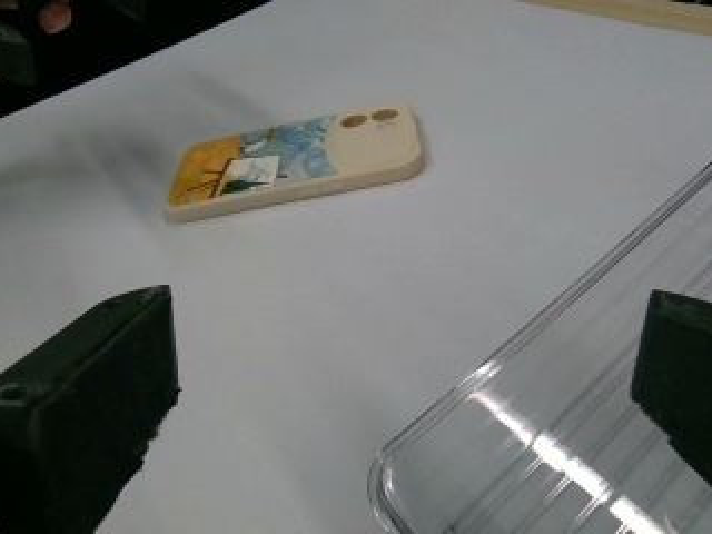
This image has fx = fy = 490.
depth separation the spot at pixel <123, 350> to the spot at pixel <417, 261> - 17 centimeters
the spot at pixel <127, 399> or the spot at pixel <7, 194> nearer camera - the spot at pixel <127, 399>
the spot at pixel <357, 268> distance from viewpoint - 25 centimeters
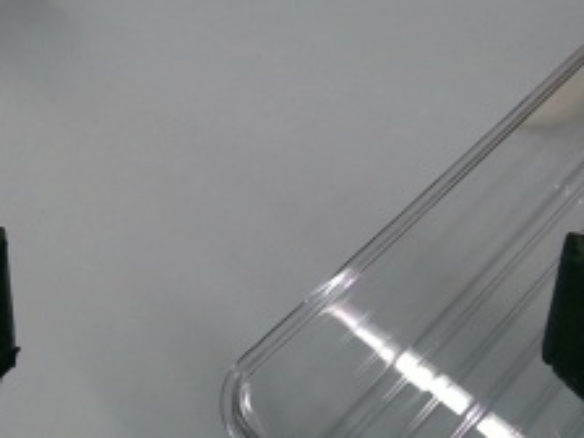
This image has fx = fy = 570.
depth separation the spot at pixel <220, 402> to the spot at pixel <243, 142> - 7 centimeters
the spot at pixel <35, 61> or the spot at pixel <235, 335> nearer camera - the spot at pixel <235, 335>
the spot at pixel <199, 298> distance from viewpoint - 20 centimeters
